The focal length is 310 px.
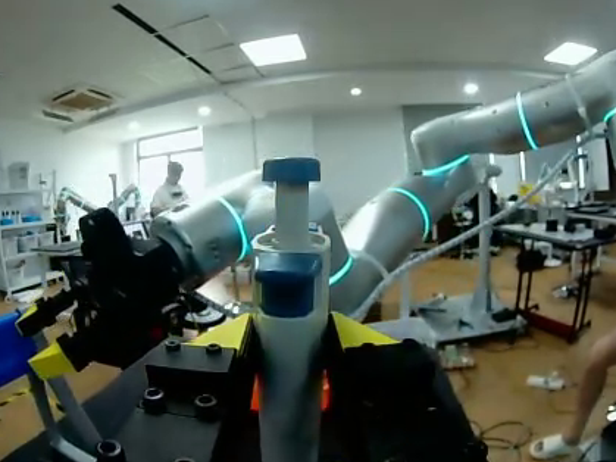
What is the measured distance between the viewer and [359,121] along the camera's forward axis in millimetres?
5072

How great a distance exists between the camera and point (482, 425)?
3.664ft

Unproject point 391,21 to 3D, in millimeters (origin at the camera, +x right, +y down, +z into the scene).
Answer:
(810, -1893, 2325)

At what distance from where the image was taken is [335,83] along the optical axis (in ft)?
12.407

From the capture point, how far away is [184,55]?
8.576 feet

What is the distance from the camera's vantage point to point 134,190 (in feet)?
10.383

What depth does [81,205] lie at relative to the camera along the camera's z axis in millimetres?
2224

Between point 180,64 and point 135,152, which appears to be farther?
point 135,152

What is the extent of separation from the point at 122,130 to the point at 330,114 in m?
3.693

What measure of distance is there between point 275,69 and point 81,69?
229.0 cm

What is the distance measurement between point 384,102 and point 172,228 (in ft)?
16.949

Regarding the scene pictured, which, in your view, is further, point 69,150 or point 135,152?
point 135,152

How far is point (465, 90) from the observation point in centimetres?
408.7

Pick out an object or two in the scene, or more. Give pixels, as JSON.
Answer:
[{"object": "pipette", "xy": [288, 339]}]

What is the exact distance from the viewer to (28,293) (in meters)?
2.817

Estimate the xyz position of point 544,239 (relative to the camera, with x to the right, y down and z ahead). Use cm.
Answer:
(161.9, 10.3, 168.8)

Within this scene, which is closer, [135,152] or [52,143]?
[52,143]

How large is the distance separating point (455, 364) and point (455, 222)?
321.3 centimetres
